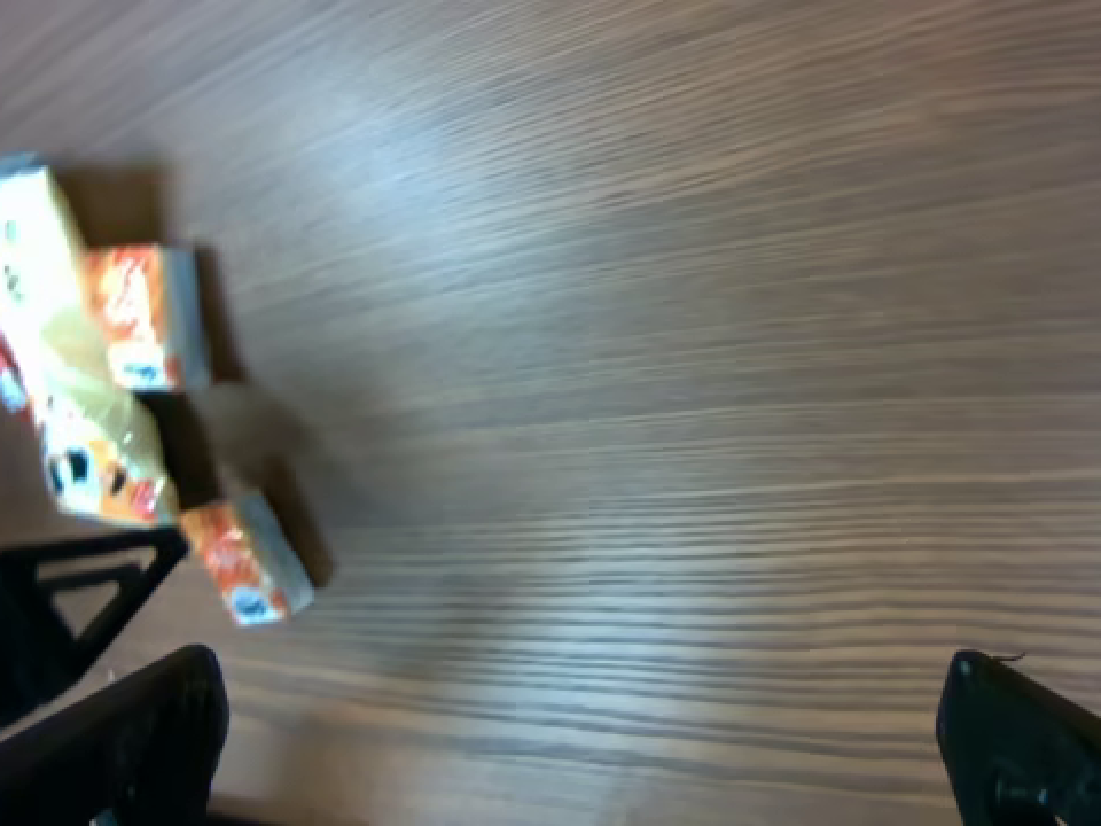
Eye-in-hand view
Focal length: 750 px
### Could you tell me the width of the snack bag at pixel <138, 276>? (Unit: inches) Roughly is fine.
2 in

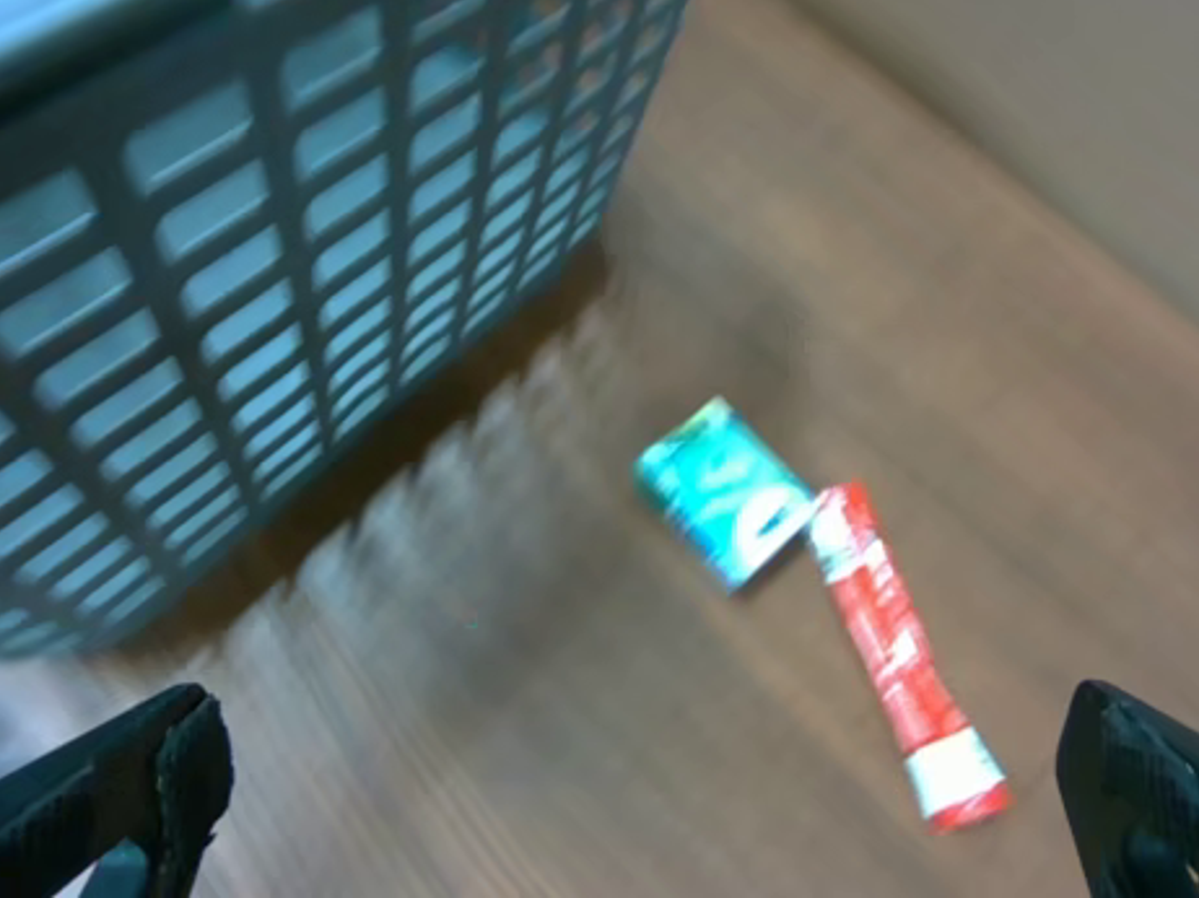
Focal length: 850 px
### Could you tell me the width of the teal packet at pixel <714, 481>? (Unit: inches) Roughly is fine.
3 in

